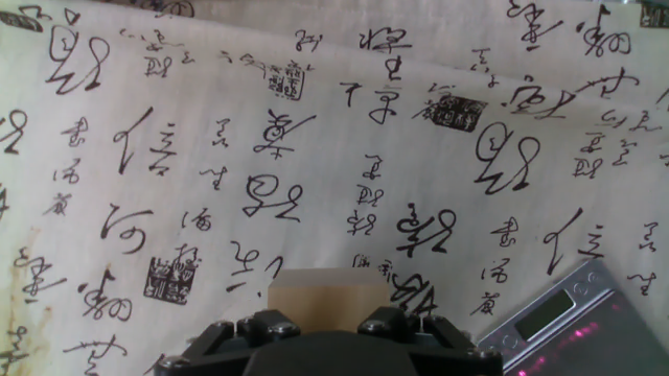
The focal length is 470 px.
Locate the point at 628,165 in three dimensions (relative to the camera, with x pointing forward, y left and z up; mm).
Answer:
(325, -199, 12)

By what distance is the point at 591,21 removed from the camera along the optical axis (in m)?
0.329

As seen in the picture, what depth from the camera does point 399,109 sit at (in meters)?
0.328

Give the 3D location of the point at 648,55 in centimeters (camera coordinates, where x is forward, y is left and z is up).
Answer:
(32.9, -21.6, 8.9)

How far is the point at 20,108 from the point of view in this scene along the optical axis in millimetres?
327

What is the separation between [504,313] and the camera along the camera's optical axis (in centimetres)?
32.6

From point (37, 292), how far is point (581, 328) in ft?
1.209

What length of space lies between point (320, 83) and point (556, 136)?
16.6 cm

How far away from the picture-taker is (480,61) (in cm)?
32.8

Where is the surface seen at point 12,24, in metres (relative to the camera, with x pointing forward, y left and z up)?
(0.327, 0.225, 0.110)

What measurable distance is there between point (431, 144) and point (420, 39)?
2.90 inches

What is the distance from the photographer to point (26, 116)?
1.074 feet

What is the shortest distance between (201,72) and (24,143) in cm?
13.1

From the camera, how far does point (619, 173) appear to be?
1.070ft

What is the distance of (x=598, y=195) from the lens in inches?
12.88

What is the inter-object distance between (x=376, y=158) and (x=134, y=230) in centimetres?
17.4

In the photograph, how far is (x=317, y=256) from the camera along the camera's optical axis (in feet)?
1.070

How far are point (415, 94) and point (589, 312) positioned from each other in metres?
0.185
